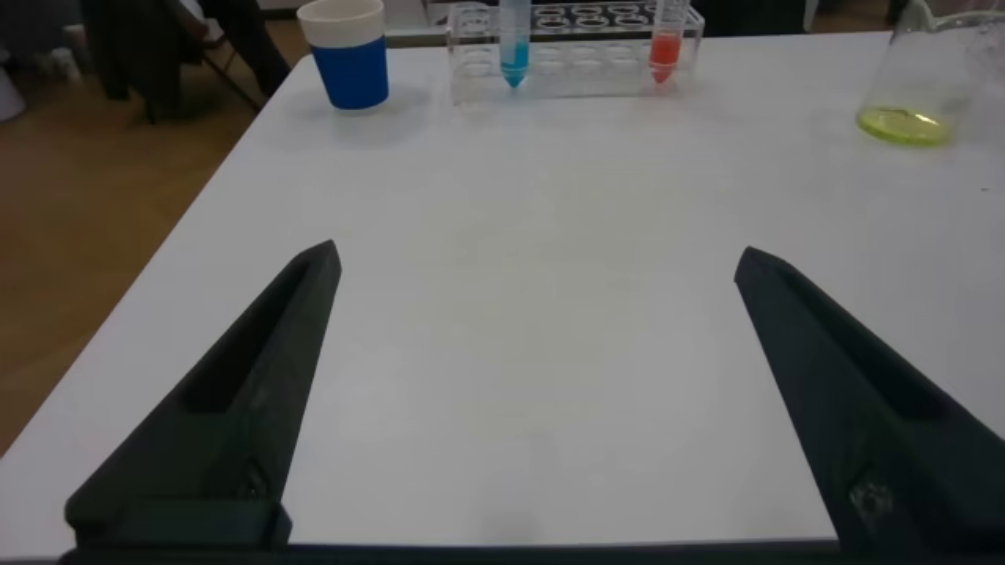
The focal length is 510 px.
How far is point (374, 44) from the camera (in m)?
0.46
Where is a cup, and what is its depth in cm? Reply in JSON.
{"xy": [339, 22], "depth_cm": 42.9}
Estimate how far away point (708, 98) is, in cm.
50.2
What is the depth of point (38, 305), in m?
1.36
